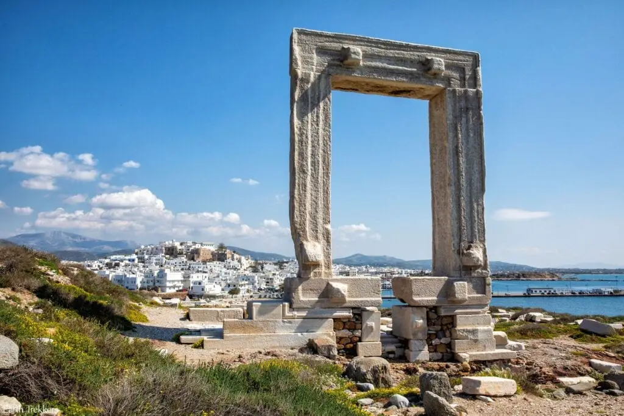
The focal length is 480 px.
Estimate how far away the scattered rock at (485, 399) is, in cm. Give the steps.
Endpoints: (475, 396), (494, 400)
Actual size ≈ 26.2 cm
Size in the image = √((494 − 475)² + (400 − 396)²) = 19 px
Distance from the camera = focal length × actual size ÷ size in the image = 480 × 26.2 ÷ 19 = 661.9 cm
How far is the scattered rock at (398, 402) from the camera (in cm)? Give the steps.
Endpoints: (390, 396), (409, 405)
Actual size ≈ 26.8 cm
Size in the image = √((409 − 390)² + (405 − 396)²) = 21 px
Distance from the camera = focal length × actual size ÷ size in the image = 480 × 26.8 ÷ 21 = 612.6 cm
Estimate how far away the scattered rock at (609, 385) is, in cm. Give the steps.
Endpoints: (597, 385), (619, 386)
Actual size ≈ 34.7 cm
Size in the image = √((619 − 597)² + (386 − 385)²) = 22 px
Distance from the camera = focal length × actual size ÷ size in the image = 480 × 34.7 ÷ 22 = 757.1 cm
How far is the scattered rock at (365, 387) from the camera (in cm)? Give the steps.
Endpoints: (356, 387), (374, 387)
Actual size ≈ 25.8 cm
Size in the image = 374 − 356 = 18 px
Distance from the camera = focal length × actual size ÷ size in the image = 480 × 25.8 ÷ 18 = 688.0 cm
